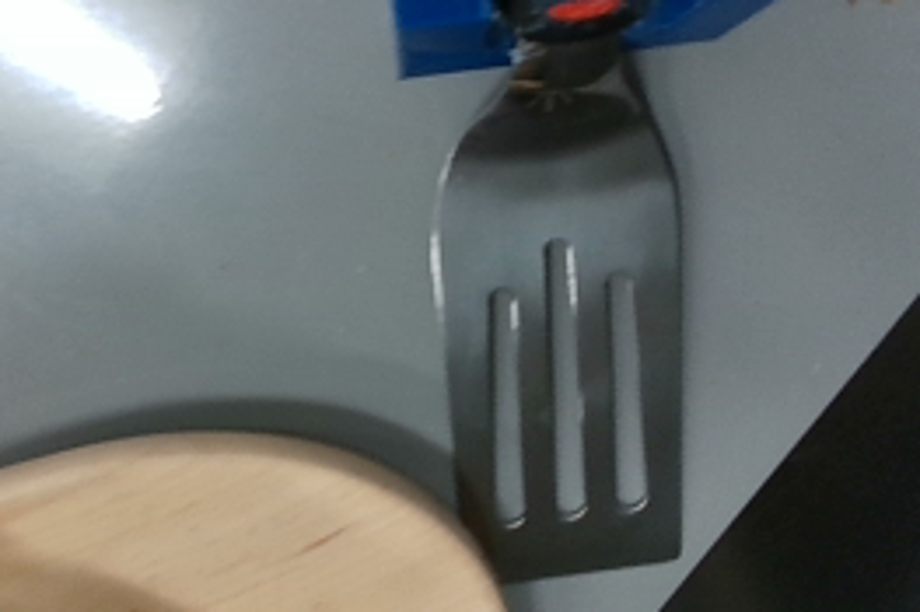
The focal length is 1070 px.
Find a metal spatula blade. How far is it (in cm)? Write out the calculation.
Position in the image: (557, 243)
Endpoints: (444, 327), (679, 316)
Size in the image = sqrt((679 - 444)**2 + (327 - 316)**2) = 235 px
True size ~ 4.2 cm
Depth = focal length * true size / size in the image = 1070 * 4.2 / 235 = 19.1 cm
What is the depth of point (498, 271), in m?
0.188
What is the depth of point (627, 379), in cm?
19.7
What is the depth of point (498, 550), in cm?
20.7
